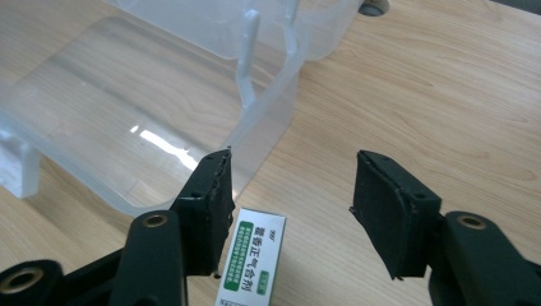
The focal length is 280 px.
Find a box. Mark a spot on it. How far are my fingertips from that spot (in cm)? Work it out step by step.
Where the fingertips would meet: at (291, 174), depth ≈ 11.2 cm
Box: at (249, 277), depth ≈ 14.3 cm
Forward = object depth - fingertip depth = 14.3 - 11.2 = 3.1 cm
Right of the fingertips ≈ -1.9 cm
Down from the fingertips ≈ 5.6 cm
Total distance = √(forward² + right² + down²) = √(3.1² + (-1.9)² + 5.6²) = 6.7 cm
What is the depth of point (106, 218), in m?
0.253
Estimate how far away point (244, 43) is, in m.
0.167
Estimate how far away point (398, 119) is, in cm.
29.1
